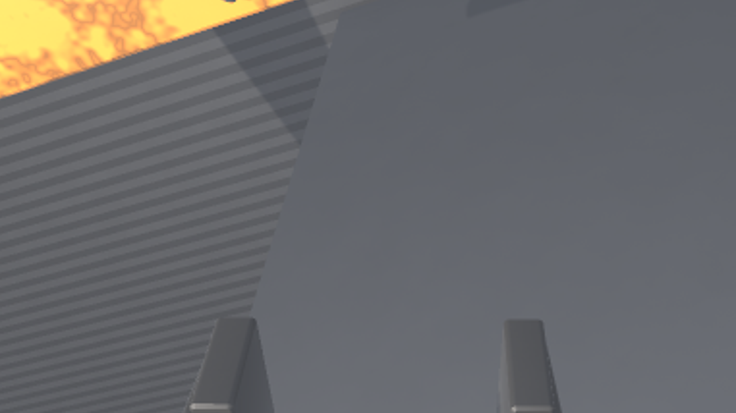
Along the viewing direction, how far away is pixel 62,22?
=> Approx. 37.7 cm
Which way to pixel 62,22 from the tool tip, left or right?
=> Left
